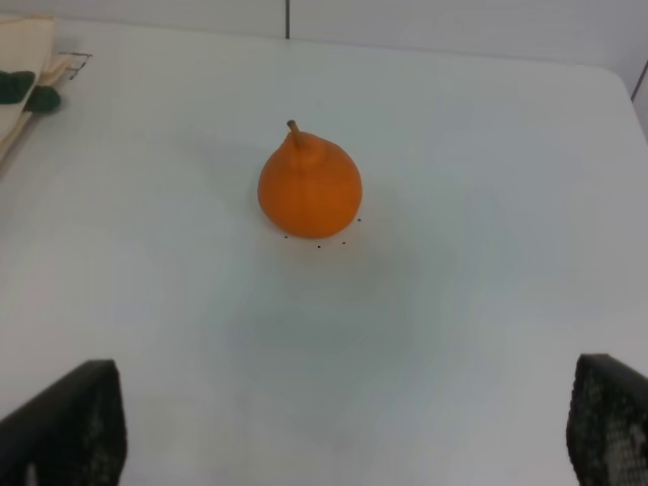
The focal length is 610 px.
### how much deeper in the frame is the surface at 25,109 than the surface at 48,323
The surface at 25,109 sits 12.5 cm further back.

### how much deeper in the frame is the surface at 300,67 than the surface at 516,169
The surface at 300,67 sits 10.1 cm further back.

### how much deeper in the frame is the surface at 514,139 than the surface at 243,373
The surface at 514,139 sits 17.1 cm further back.

### I'd like the distance from the camera to the surface at 473,186.
Its depth is about 54.3 cm.

### Estimate the real-world distance between the surface at 25,109 and the surface at 48,323.
That's roughly 23.0 cm.

### need distance the surface at 473,186 to the surface at 243,373
26.3 cm or so.

